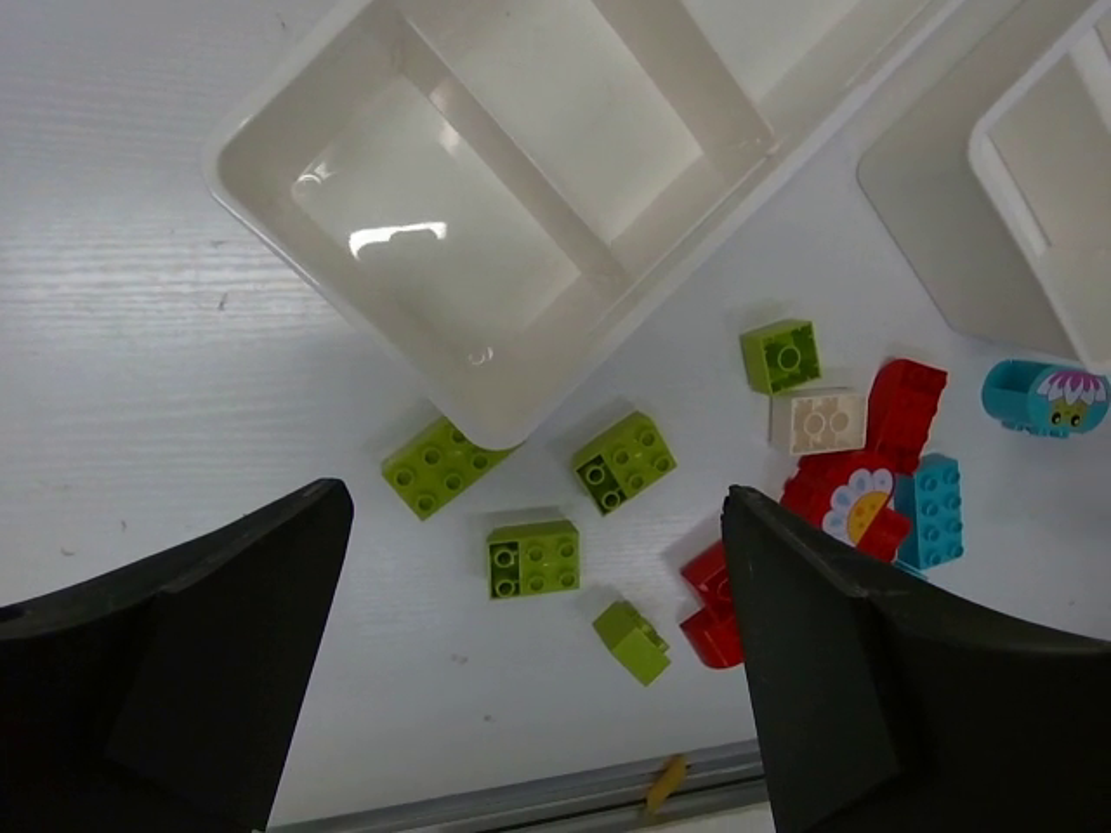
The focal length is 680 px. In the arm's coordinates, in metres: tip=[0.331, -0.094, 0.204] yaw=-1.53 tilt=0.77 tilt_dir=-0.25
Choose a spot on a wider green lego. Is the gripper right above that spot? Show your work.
Wider green lego: pixel (434, 469)
Where the gripper would land: (464, 427)
Gap right in the picture: about -0.004 m
Gap up in the picture: about -0.031 m
Picture right, in the arm's axes = (cos(yaw), sin(yaw)) = (cos(-1.53), sin(-1.53)) = (0.041, -0.999)
Picture up, in the arm's axes = (-sin(yaw), cos(yaw)) = (0.999, 0.041)
Move = gap right * picture right + gap up * picture up = -0.004 * (0.041, -0.999) + (-0.031) * (0.999, 0.041) = (-0.031, 0.003) m
Target = tip + move = (0.331, -0.094) + (-0.031, 0.003) = (0.300, -0.091) m
Distance to move = sqrt((-0.031)^2 + 0.003^2) = 0.031 m
Lined up (within 0.02 m)? 0.031 >= 0.02, so no
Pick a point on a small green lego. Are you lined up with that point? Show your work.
Small green lego: pixel (627, 459)
Where the gripper would land: (464, 427)
Gap right in the picture: about 0.090 m
Gap up in the picture: about -0.030 m
Picture right, in the arm's axes = (cos(yaw), sin(yaw)) = (cos(-1.53), sin(-1.53)) = (0.041, -0.999)
Picture up, in the arm's axes = (-sin(yaw), cos(yaw)) = (0.999, 0.041)
Move = gap right * picture right + gap up * picture up = 0.090 * (0.041, -0.999) + (-0.030) * (0.999, 0.041) = (-0.026, -0.091) m
Target = tip + move = (0.331, -0.094) + (-0.026, -0.091) = (0.305, -0.185) m
Distance to move = sqrt((-0.026)^2 + (-0.091)^2) = 0.095 m
Lined up (within 0.02 m)? 0.095 >= 0.02, so no
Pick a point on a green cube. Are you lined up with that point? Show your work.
Green cube: pixel (782, 351)
Where the gripper would land: (464, 427)
Gap right in the picture: about 0.171 m
Gap up in the picture: about 0.024 m
Picture right, in the arm's axes = (cos(yaw), sin(yaw)) = (cos(-1.53), sin(-1.53)) = (0.041, -0.999)
Picture up, in the arm's axes = (-sin(yaw), cos(yaw)) = (0.999, 0.041)
Move = gap right * picture right + gap up * picture up = 0.171 * (0.041, -0.999) + 0.024 * (0.999, 0.041) = (0.031, -0.170) m
Target = tip + move = (0.331, -0.094) + (0.031, -0.170) = (0.362, -0.264) m
Distance to move = sqrt(0.031^2 + (-0.170)^2) = 0.173 m
Lined up (within 0.02 m)? 0.173 >= 0.02, so no
